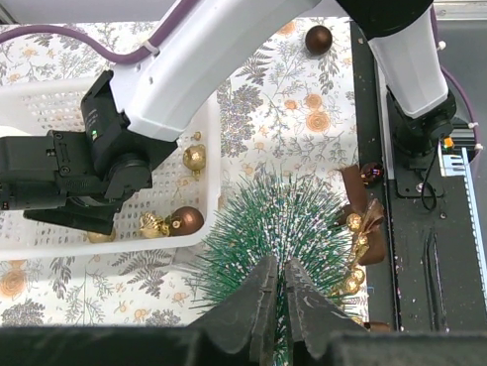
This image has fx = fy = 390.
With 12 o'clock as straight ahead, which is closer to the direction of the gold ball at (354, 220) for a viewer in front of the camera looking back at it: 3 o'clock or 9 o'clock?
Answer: 9 o'clock
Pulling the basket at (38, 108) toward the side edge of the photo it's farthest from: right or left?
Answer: right
